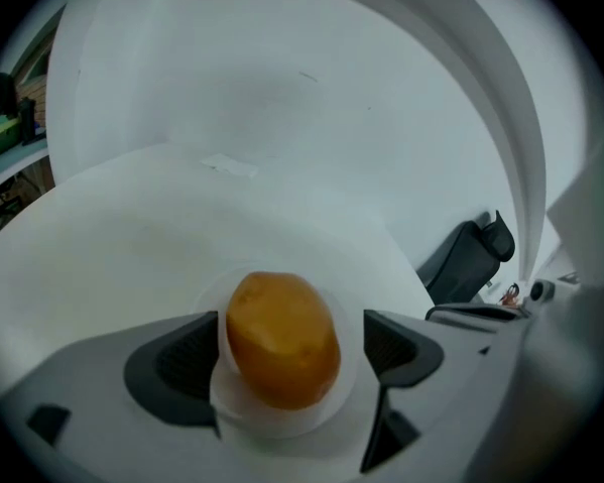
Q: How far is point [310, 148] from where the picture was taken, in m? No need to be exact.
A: Around 0.38 meters
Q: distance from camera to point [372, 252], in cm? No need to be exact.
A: Around 33 centimeters
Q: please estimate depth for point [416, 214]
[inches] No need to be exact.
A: Around 20 inches
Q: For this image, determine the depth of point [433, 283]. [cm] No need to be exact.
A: Around 62 centimeters
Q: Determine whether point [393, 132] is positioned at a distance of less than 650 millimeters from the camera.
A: Yes
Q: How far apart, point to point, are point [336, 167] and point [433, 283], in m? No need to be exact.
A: Around 0.74 meters
